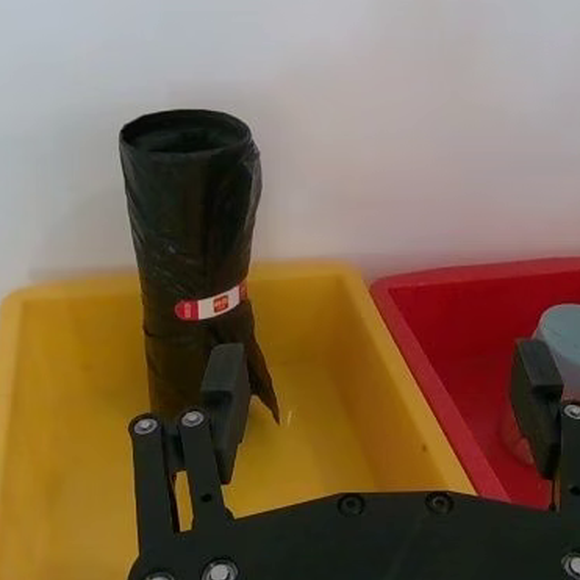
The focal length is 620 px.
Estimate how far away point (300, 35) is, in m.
0.273
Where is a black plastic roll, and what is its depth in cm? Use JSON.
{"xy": [189, 160], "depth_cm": 23.0}
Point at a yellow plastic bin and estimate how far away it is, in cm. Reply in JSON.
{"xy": [50, 530], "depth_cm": 28.1}
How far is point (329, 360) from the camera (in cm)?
38.9
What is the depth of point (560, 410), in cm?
15.2
